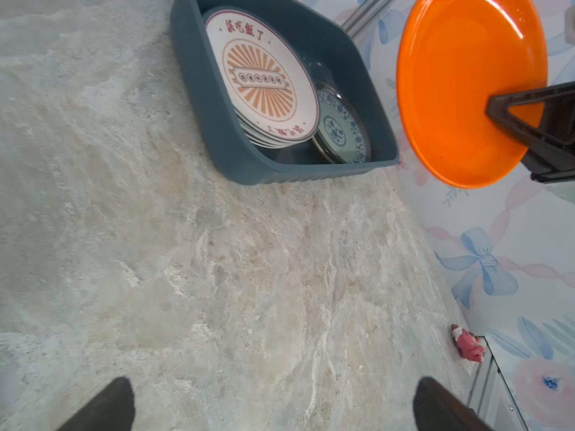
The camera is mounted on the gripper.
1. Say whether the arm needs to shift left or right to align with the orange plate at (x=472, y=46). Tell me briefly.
Right!
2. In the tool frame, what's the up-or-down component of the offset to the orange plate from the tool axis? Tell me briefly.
You need 9.6 centimeters up.
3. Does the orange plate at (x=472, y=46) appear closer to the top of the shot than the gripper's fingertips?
Yes.
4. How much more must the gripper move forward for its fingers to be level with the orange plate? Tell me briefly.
Estimated 21.2 centimeters.
